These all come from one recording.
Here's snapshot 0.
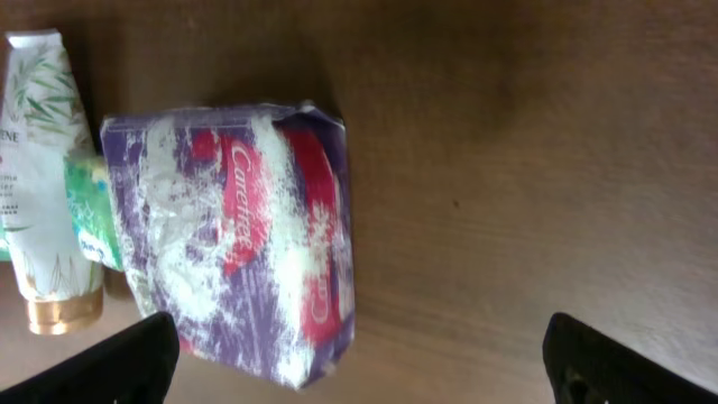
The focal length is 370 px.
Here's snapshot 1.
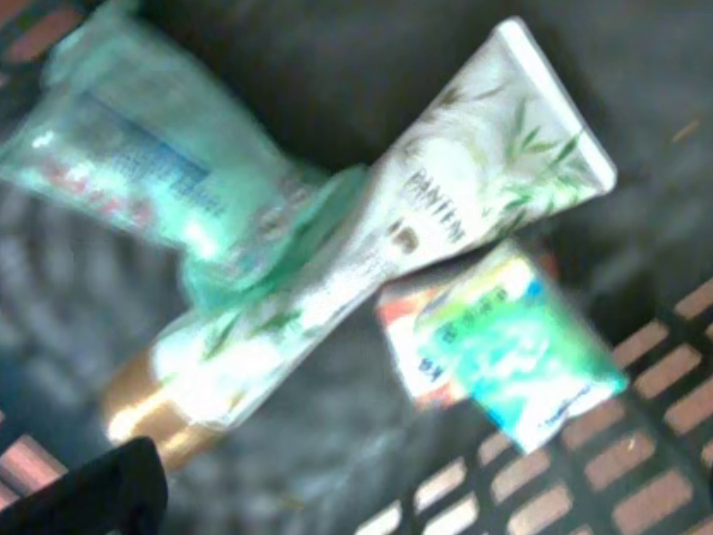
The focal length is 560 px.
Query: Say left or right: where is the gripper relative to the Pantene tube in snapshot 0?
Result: Right
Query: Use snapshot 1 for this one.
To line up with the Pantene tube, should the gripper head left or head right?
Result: Right
